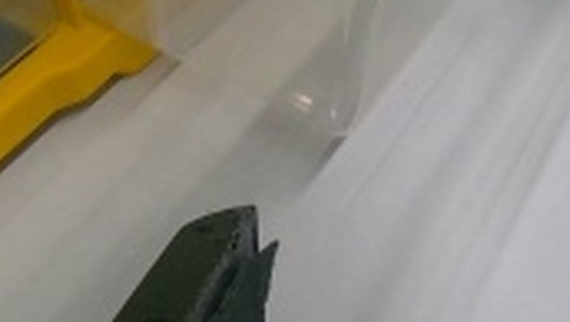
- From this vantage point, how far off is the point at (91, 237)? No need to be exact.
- 23 centimeters
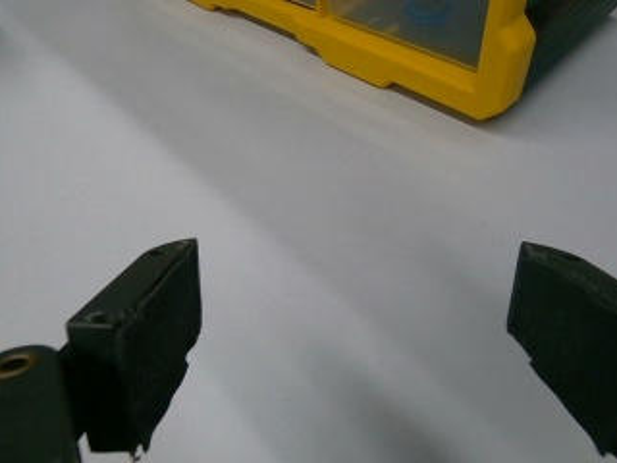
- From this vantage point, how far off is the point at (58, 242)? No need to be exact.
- 22 centimeters
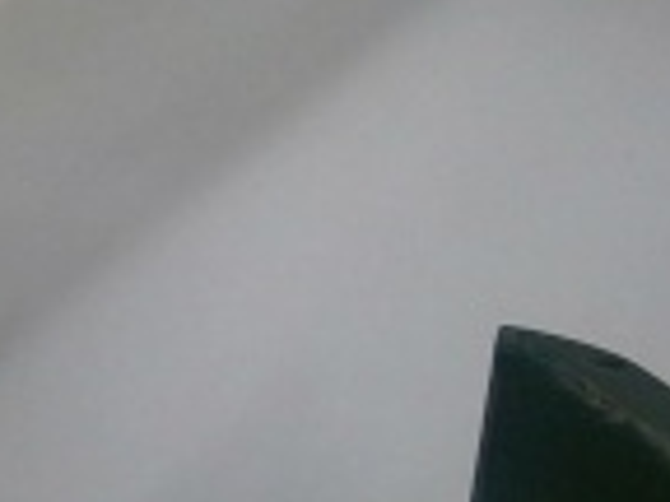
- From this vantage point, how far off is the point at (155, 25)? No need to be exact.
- 26 centimeters
